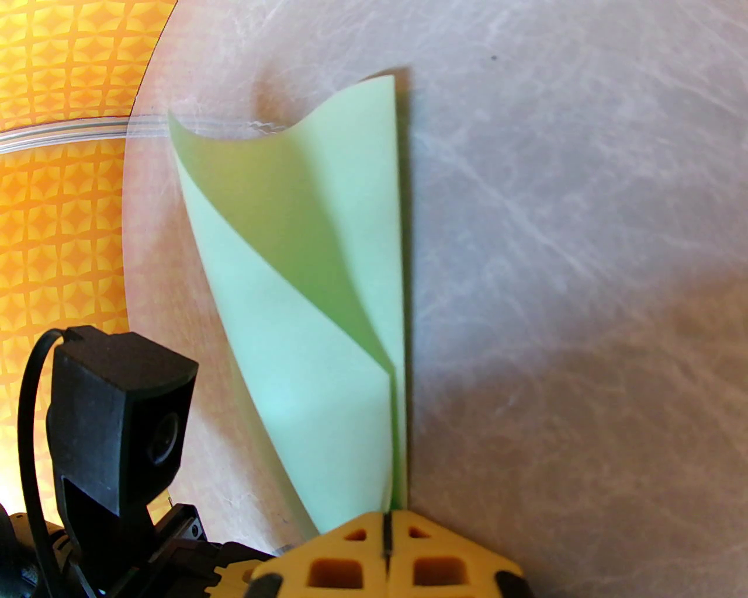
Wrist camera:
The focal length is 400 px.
In this image, is the paper at column 294, row 212 less than 5 centimeters from the tips of the fingers?
A) No B) Yes
Answer: A
